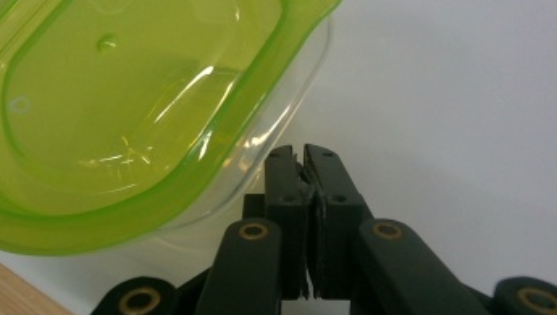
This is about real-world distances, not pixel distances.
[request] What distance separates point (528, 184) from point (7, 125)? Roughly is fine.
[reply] That's roughly 230 mm.
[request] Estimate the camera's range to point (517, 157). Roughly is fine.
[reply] Depth: 140 mm.
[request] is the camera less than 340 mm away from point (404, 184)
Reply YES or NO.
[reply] YES.
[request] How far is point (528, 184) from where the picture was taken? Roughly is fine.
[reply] It's 136 mm away.
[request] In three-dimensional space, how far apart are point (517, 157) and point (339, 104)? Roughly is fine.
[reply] Straight line: 73 mm.
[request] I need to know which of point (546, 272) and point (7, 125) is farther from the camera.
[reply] Looks like point (7, 125).
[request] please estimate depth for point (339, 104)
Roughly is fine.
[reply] It's about 157 mm away.
